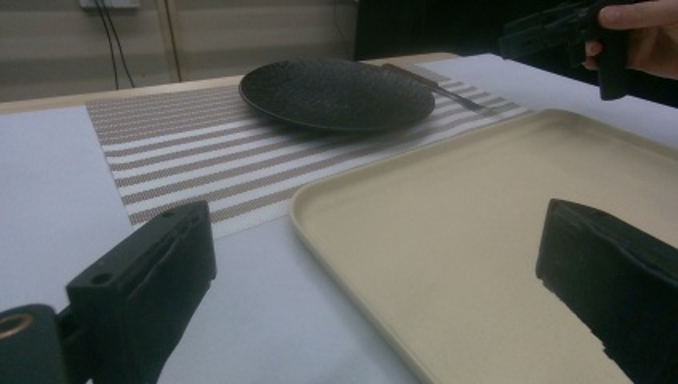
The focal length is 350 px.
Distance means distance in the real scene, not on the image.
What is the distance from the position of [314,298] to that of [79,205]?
170 millimetres

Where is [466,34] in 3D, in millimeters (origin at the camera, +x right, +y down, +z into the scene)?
(509, -634, 1386)

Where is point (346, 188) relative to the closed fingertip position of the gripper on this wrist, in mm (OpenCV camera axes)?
(-4, -11, 145)

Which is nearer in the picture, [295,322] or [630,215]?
[295,322]

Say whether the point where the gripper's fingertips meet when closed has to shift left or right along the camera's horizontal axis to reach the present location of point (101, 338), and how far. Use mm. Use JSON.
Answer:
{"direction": "left", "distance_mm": 50}

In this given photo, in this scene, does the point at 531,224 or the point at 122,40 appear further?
the point at 122,40

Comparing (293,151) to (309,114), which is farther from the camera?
(309,114)

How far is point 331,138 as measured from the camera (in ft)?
1.08

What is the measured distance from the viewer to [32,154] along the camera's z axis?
268 millimetres

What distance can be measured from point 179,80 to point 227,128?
1.28m

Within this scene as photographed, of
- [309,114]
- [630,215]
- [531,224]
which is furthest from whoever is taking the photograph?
[309,114]

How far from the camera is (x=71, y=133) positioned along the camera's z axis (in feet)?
0.98

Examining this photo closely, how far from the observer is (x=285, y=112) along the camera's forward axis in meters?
0.34

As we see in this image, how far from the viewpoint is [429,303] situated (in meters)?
0.18

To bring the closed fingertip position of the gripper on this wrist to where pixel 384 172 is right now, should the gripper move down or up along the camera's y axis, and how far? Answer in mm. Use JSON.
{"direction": "up", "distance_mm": 24}

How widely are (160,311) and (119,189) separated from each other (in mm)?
212

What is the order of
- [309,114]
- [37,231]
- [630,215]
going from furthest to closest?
[309,114] > [630,215] > [37,231]

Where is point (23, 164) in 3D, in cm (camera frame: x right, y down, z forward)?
(-23.6, -2.1, 25.7)

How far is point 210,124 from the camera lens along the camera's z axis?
1.093ft

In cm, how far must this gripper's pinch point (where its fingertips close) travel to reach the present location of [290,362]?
8.6

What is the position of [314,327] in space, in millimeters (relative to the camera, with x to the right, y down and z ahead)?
(-12, 66, 169)

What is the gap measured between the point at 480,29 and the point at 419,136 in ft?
3.96

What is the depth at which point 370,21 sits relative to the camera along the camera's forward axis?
5.157 feet

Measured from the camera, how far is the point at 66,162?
0.862 feet

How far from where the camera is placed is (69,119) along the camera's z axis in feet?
1.05

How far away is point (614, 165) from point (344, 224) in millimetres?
283

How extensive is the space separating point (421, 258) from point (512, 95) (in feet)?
1.23
